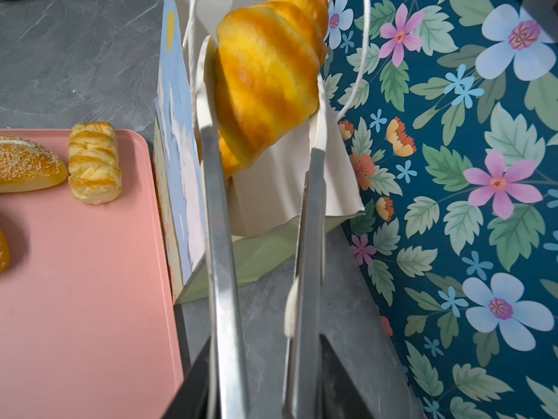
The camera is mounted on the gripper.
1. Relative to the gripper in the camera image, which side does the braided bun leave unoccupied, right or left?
right
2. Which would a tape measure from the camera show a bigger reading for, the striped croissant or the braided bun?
the braided bun
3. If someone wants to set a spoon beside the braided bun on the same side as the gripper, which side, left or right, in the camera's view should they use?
right
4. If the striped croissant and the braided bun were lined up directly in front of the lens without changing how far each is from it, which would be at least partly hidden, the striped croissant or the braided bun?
the braided bun
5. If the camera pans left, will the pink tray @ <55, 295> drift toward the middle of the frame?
yes
